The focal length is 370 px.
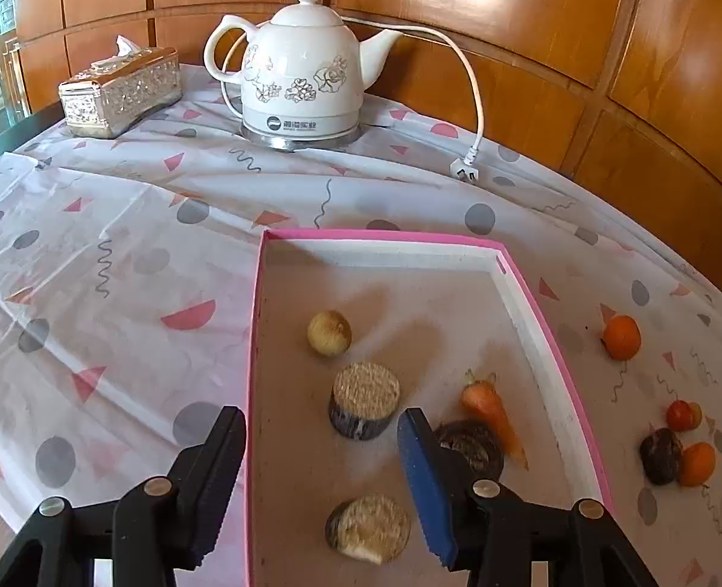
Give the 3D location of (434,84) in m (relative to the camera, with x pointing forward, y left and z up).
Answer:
(0.444, -0.107, 0.286)

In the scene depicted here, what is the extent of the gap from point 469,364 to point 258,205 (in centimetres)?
22.1

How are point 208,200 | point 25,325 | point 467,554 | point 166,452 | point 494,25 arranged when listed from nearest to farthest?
point 467,554 < point 166,452 < point 25,325 < point 208,200 < point 494,25

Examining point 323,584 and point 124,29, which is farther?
point 124,29

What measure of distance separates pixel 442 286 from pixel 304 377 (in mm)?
129

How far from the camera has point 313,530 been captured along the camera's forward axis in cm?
14.9

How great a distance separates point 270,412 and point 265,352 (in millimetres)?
39

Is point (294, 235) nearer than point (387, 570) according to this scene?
No

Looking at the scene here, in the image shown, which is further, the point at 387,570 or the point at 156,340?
the point at 156,340

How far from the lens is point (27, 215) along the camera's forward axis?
0.899 feet

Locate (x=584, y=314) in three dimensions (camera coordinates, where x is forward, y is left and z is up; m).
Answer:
(0.304, -0.212, -0.016)

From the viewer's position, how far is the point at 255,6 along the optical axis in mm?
443

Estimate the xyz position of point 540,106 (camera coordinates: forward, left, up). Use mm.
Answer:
(408, -244, 249)

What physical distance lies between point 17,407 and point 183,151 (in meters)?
0.32

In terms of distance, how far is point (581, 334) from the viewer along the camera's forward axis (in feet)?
0.93

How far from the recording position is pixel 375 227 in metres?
0.32

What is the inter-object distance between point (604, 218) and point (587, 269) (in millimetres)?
133

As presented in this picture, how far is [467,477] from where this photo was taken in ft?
0.26

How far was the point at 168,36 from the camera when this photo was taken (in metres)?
0.51

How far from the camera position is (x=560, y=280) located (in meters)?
0.33

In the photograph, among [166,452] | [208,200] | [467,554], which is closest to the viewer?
[467,554]

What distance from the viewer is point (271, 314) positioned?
232mm

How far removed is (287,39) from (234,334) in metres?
0.32
